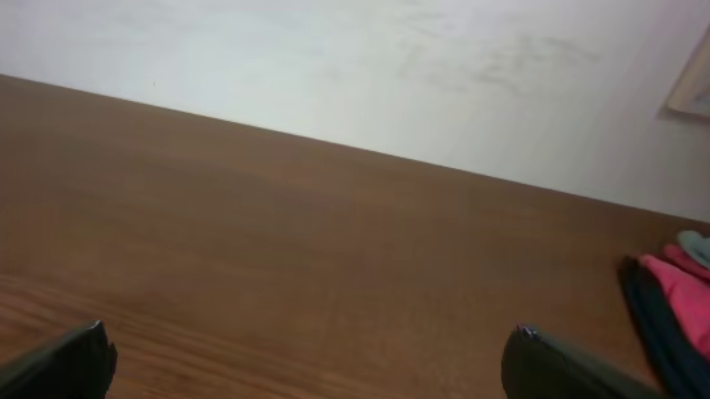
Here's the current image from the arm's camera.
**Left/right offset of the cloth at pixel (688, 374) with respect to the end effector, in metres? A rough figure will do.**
0.29 right

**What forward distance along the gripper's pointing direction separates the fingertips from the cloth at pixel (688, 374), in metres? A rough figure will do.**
0.16

